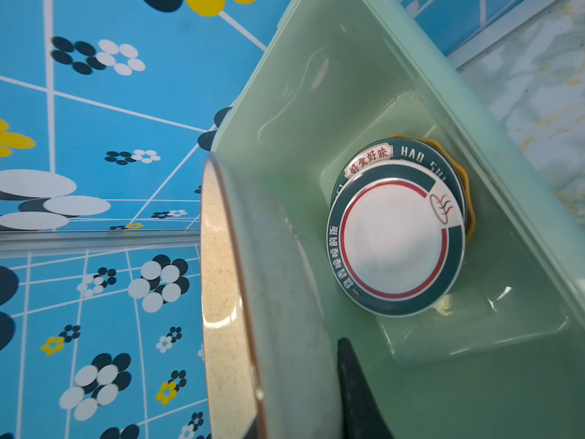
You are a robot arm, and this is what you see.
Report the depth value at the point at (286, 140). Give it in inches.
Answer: Its depth is about 13.4 inches.
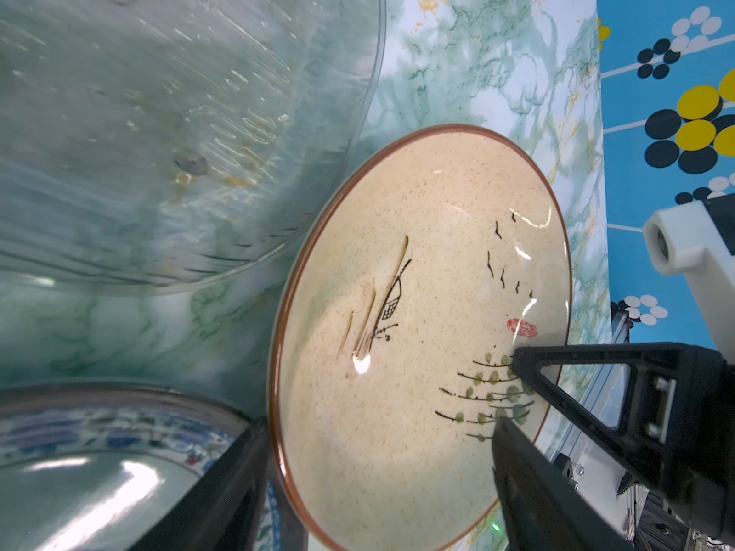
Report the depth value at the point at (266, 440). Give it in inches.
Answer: Its depth is about 3.7 inches.
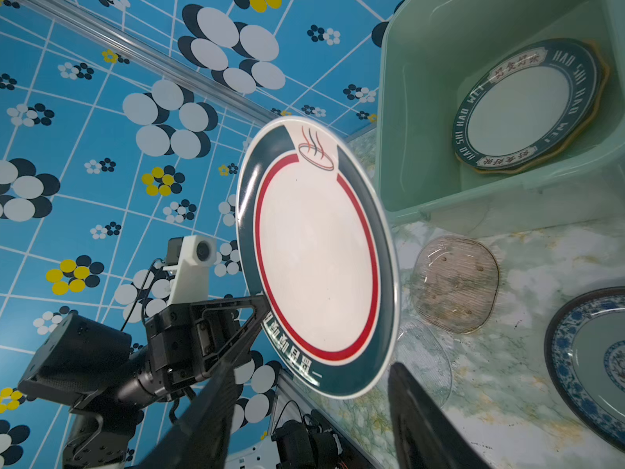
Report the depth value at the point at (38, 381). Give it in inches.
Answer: Its depth is about 8.7 inches.
